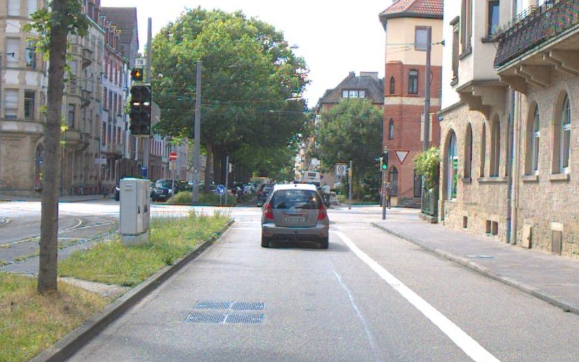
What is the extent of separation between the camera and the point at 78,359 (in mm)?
9478

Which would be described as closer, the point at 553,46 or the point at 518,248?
the point at 553,46

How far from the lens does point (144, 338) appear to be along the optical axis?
34.9 feet

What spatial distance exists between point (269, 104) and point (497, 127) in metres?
46.5

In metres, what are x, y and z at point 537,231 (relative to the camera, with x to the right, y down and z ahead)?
(6.40, 1.23, 27.26)

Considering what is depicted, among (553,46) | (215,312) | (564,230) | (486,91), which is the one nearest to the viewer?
(215,312)

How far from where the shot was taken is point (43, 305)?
37.9 feet

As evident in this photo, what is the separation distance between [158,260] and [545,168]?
11764mm

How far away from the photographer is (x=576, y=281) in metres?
18.4

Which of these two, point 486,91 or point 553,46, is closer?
point 553,46

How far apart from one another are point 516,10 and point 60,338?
22.5 m

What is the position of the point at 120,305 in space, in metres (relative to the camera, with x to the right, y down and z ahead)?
(-2.02, 1.42, 12.73)

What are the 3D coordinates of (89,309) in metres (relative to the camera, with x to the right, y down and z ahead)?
(-2.21, 1.35, 11.75)

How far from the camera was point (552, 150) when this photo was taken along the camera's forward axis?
26.1 m

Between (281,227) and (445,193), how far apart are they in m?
18.7

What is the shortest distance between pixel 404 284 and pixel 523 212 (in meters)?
12.2

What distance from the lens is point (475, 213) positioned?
3638 centimetres

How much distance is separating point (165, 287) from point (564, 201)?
1229 centimetres

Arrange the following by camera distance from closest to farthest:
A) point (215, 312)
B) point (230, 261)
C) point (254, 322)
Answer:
point (254, 322)
point (215, 312)
point (230, 261)

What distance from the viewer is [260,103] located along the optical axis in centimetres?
7820

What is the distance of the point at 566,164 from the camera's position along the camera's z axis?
85.2ft

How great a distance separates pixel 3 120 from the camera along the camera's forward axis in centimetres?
7805
